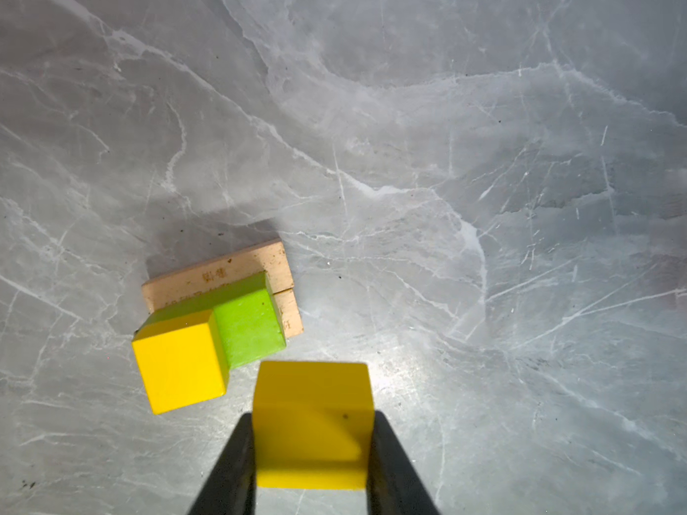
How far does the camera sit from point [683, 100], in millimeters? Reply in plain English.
The camera sees point [683, 100] at a depth of 234 mm.
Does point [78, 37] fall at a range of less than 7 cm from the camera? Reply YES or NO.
NO
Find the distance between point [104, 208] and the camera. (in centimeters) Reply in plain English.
The range from the camera to point [104, 208] is 16.2 cm.
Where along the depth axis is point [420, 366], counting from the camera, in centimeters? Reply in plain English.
The z-distance from the camera to point [420, 366] is 22.5 cm.
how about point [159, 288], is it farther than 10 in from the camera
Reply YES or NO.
NO
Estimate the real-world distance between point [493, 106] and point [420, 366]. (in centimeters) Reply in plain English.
Straight-line distance, point [493, 106] to point [420, 366]: 15.6 cm.
